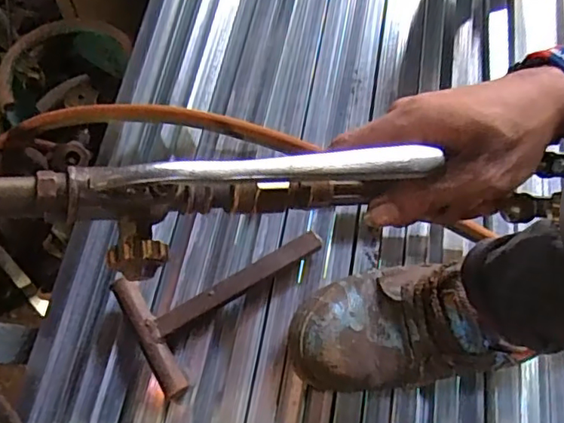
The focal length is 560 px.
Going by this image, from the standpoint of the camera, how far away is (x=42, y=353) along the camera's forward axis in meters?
0.646

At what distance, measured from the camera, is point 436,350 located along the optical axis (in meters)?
0.499

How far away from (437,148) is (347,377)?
0.284m

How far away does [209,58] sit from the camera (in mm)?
655

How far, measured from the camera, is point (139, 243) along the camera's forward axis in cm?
25.5

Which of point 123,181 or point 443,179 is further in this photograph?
point 443,179

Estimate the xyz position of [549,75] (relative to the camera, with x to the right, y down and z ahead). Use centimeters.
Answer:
(15.0, -7.6, 31.7)

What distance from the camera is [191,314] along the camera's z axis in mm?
526

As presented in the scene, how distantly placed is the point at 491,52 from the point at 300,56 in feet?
1.048

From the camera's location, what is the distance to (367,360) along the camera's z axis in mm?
511

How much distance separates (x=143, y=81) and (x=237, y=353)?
14.63 inches

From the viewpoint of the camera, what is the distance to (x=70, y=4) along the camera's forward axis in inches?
41.29

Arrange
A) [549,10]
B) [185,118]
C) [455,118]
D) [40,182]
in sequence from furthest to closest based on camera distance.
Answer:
[549,10], [185,118], [455,118], [40,182]

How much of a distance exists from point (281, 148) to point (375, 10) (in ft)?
0.843

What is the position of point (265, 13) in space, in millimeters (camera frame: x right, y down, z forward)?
(-20, -246, 685)

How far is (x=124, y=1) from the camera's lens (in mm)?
1063

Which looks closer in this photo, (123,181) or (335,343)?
(123,181)

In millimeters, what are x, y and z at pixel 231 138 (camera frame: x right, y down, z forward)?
(-55, -80, 604)

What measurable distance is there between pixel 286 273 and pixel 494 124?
314 mm

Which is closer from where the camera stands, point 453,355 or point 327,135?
point 453,355

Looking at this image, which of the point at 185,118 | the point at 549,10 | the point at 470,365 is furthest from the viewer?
the point at 549,10

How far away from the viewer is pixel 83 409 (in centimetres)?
53.8

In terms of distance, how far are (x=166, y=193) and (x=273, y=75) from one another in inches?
17.08
